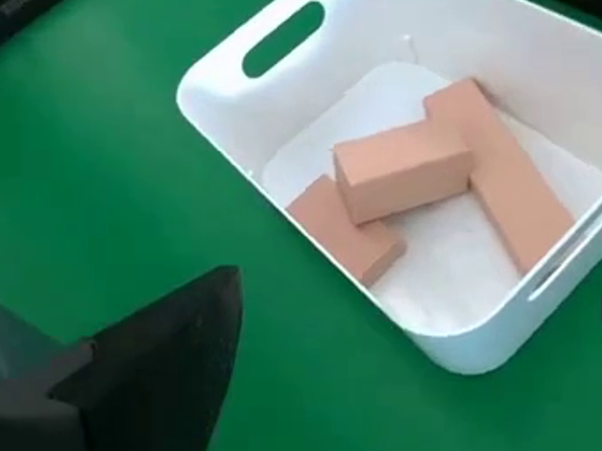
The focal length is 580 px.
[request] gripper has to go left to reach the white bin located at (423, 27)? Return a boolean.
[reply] false
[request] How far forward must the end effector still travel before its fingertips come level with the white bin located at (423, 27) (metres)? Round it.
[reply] 0.24 metres
